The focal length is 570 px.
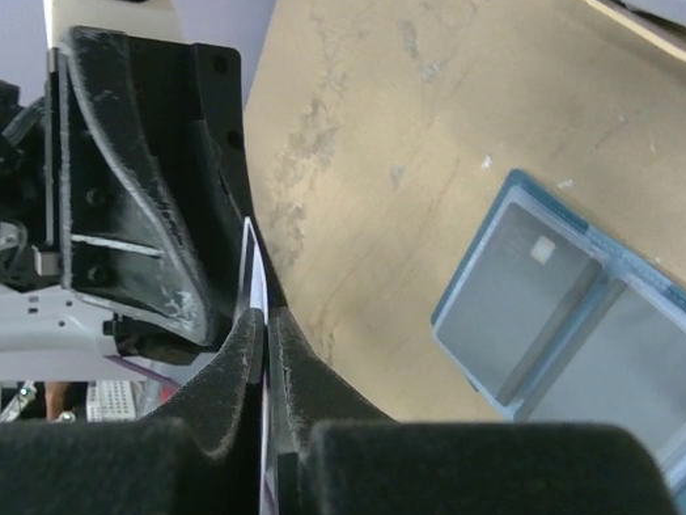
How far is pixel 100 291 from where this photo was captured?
19.7cm

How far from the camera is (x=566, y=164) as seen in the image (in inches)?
11.02

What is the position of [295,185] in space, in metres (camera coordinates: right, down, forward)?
(-0.047, -0.068, 0.540)

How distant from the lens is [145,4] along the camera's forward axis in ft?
0.73

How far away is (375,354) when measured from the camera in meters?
0.40

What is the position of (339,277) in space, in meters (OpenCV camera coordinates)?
(-0.004, 0.016, 0.456)

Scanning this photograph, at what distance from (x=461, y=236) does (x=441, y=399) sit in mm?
95

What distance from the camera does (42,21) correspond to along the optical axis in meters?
0.58

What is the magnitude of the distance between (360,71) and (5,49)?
414 millimetres

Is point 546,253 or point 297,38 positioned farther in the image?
point 297,38

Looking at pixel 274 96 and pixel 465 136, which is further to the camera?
pixel 274 96

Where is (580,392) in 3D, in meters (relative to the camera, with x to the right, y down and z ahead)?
(0.101, 0.058, 0.257)

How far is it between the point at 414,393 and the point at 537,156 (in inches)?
6.30

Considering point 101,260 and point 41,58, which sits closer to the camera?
point 101,260

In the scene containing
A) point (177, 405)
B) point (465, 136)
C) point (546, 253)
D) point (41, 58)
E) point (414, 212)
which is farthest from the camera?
point (41, 58)

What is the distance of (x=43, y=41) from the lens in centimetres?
59.2

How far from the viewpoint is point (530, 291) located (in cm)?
29.0

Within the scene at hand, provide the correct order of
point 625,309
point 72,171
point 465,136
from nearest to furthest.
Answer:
point 72,171, point 625,309, point 465,136

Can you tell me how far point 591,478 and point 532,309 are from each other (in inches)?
10.43

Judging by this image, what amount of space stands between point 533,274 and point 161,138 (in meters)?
0.19

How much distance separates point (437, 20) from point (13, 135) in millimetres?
263

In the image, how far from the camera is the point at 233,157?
0.21 m

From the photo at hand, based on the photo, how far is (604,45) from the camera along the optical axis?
0.27m
